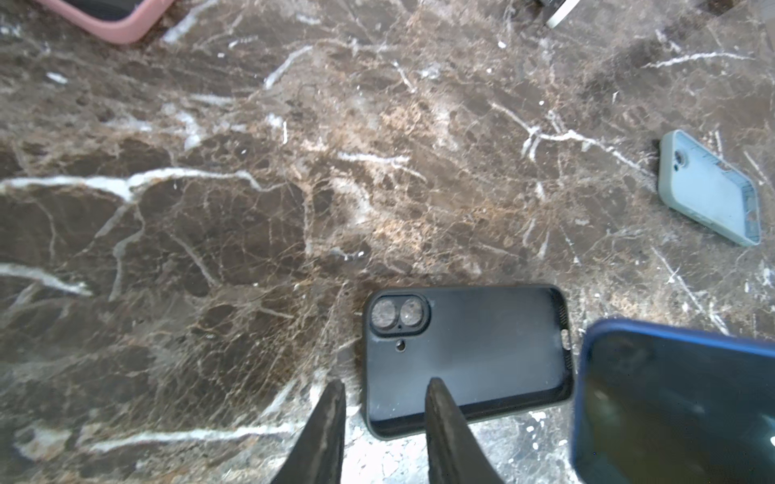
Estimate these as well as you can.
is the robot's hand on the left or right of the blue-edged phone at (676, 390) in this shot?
Left.
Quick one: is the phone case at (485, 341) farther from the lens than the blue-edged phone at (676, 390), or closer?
Farther.
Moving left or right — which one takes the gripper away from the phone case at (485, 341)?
Left.
